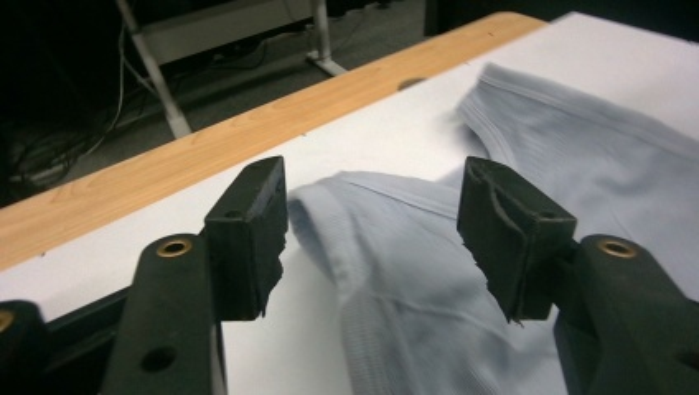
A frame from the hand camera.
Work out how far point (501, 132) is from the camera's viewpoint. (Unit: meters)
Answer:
0.261
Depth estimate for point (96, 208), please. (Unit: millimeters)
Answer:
286
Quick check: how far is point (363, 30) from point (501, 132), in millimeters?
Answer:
1966
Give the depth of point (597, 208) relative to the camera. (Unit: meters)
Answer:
0.218
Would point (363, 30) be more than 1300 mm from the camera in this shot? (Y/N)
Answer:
Y
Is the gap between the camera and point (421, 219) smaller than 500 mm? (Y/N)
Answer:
Y
